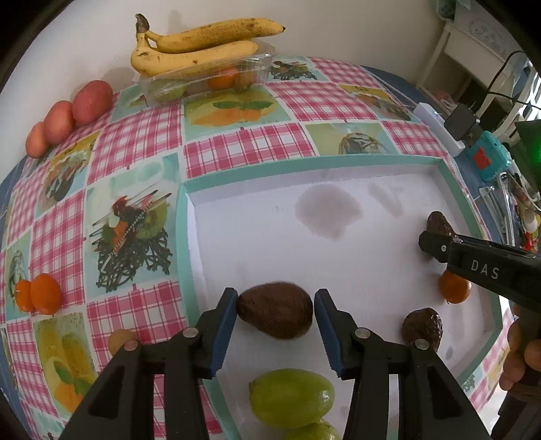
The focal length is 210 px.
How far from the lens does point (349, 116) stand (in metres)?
0.214

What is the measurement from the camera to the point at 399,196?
18.2cm

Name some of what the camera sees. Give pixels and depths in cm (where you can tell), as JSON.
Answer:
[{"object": "dark avocado", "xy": [275, 310], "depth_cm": 10.7}, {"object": "tray", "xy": [182, 216], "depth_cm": 12.8}, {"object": "clear box", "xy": [206, 79]}]

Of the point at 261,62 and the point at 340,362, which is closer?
the point at 340,362

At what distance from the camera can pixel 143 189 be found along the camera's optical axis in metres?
0.159

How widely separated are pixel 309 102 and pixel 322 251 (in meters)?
0.194

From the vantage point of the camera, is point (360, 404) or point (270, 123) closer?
point (360, 404)

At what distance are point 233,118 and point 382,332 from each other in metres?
0.246

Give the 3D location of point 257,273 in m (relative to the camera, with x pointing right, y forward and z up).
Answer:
(-0.012, 0.142, -0.025)

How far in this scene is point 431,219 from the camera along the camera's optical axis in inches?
6.41

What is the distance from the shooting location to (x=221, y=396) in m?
0.097

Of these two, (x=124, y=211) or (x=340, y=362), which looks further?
(x=124, y=211)

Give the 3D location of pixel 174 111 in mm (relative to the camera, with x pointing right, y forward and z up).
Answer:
(-124, 201, 157)

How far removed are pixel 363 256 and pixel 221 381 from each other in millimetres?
141

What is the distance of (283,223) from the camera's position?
158 millimetres

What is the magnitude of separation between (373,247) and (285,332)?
0.337ft

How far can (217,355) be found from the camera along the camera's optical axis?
0.069m

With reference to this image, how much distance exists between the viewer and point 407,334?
0.392 feet
